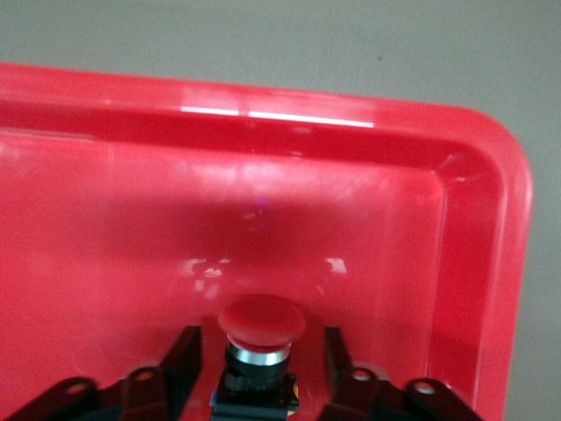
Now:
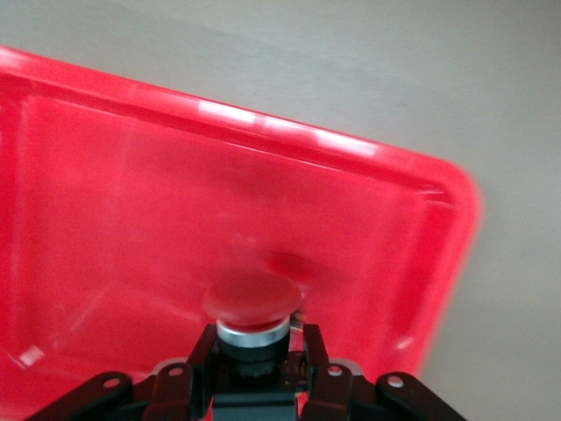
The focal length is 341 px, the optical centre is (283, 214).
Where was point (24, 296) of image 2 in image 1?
out of view
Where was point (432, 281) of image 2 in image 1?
[487, 293]
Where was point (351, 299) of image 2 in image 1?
[373, 345]
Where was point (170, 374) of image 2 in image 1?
on the gripper
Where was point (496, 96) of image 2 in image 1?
[503, 26]
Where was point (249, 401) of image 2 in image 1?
moved
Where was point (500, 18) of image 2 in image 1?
out of view
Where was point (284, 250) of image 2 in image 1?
[260, 288]
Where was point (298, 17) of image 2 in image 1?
out of view
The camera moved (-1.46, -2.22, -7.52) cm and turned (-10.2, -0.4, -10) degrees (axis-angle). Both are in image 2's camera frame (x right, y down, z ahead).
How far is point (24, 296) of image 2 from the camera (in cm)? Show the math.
Same point in image 1: out of view, so can't triangulate
Depth by eye ≈ 25.8 cm
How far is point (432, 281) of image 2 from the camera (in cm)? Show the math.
Same point in image 1: (487, 293)
Lens distortion: small
Corrected for the turn = (487, 293) rotated by (10.2, 0.4, 10) degrees = (472, 265)
Disparity in x = 472 - 432 = 40 px
Pixels from centre = 472 - 283 = 189 px
Depth = (focal length × move right - pixels from centre × move ahead) / disparity = (341 × (-1.46) - 189 × (-7.52)) / 40 = (-497.86 - (-1421.28)) / 40 = 923.42 / 40 = 23.1 cm
